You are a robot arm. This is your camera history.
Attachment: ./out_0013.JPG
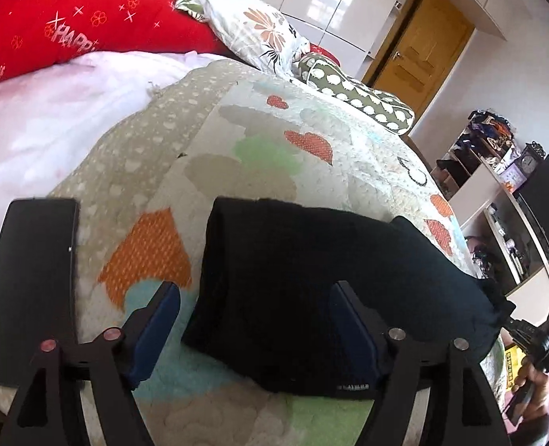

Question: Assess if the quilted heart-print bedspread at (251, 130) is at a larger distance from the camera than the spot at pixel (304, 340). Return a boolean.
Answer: true

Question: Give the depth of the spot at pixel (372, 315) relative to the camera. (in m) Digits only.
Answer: 0.087

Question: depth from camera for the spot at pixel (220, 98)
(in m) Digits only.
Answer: 0.373

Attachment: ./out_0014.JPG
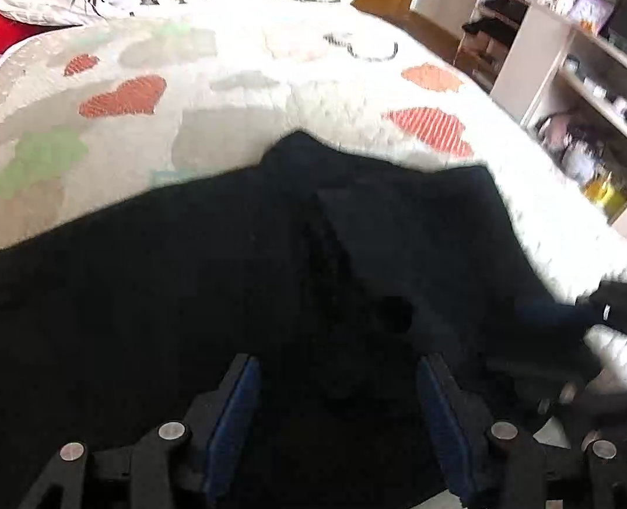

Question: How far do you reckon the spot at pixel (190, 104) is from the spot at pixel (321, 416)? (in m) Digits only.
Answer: 0.276

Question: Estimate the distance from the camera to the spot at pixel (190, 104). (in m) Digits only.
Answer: 0.289

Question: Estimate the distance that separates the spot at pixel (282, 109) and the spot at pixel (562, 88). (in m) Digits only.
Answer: 1.561

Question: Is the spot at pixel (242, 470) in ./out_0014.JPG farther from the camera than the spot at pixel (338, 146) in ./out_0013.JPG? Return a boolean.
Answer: false

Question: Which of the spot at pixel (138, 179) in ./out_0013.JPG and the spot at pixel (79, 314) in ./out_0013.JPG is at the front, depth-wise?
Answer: spot at pixel (79, 314) in ./out_0013.JPG

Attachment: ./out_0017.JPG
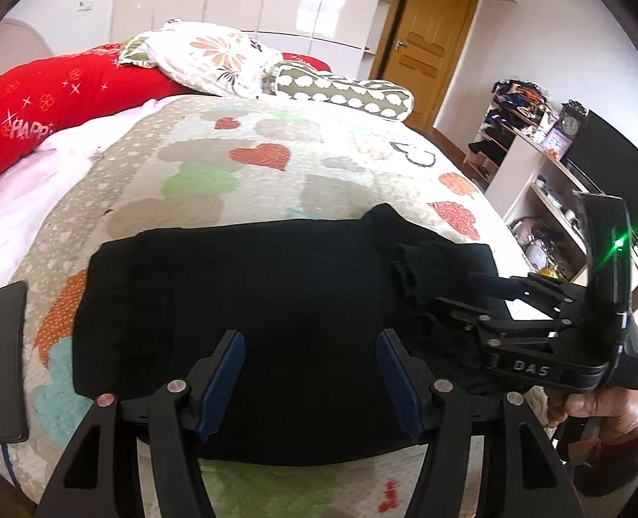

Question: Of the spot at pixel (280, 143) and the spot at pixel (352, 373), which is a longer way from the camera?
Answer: spot at pixel (280, 143)

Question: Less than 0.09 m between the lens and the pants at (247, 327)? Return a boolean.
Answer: false

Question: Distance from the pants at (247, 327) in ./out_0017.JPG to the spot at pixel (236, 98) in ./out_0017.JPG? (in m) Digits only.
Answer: 0.598

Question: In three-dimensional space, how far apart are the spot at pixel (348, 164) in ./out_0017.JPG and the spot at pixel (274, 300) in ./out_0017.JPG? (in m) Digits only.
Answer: 0.280

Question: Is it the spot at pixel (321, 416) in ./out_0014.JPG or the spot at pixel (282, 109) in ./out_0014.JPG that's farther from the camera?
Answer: spot at pixel (282, 109) in ./out_0014.JPG

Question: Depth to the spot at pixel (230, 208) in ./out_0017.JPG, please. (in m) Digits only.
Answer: 0.257

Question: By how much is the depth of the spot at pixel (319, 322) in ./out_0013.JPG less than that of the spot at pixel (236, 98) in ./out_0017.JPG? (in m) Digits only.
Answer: 0.377

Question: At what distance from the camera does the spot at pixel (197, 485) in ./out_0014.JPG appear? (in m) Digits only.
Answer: 0.061

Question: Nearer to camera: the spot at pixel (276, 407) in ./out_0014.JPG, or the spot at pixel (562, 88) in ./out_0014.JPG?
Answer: spot at pixel (276, 407) in ./out_0014.JPG

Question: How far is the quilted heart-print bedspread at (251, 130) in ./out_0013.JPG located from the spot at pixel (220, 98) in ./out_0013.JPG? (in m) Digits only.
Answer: 0.101

